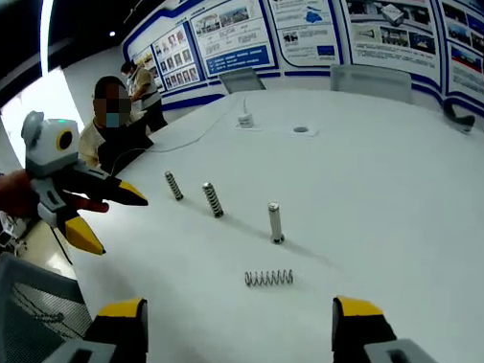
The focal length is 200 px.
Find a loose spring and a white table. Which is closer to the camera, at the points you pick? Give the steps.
Loose spring: at (269, 278), depth ≈ 21.1 cm
White table: at (390, 180), depth ≈ 27.8 cm
Comparison: 21.1 < 27.8
Closer to the camera: loose spring
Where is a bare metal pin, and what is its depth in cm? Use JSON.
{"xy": [275, 223], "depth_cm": 22.4}
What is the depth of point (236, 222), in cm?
29.0
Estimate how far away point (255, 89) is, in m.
1.61
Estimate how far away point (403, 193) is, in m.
0.25
